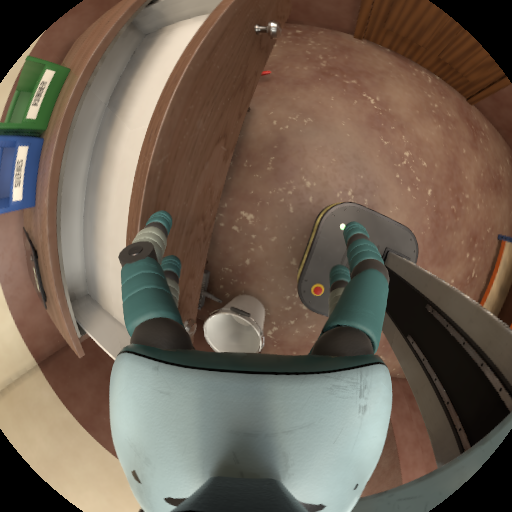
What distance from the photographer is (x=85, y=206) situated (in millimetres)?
319

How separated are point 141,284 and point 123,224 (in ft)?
1.079

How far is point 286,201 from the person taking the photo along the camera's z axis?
2.744 ft

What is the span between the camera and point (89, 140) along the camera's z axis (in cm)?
25.5

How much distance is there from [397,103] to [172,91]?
1.164 m

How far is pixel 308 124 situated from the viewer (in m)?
0.715

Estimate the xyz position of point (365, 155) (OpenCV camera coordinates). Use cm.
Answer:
(52.0, -47.8, 68.8)

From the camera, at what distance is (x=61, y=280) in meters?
0.208

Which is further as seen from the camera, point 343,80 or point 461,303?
point 343,80

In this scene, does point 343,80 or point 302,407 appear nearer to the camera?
point 302,407

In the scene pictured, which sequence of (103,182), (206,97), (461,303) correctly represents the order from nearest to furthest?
(206,97)
(461,303)
(103,182)

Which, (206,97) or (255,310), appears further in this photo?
(255,310)

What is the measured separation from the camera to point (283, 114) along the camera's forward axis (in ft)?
2.388

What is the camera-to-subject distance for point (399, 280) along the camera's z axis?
42.7 cm

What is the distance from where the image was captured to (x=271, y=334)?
1026mm

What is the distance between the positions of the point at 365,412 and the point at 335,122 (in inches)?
39.77

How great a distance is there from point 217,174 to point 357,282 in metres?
0.224

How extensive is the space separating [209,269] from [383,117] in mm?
1269

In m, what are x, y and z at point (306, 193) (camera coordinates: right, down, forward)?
(0.233, -0.289, 0.805)

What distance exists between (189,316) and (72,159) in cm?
45.4

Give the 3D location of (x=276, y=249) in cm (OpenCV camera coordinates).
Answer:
(10.0, -3.2, 90.2)

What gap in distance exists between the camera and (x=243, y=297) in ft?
3.138

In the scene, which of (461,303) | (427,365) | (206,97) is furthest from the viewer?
(427,365)
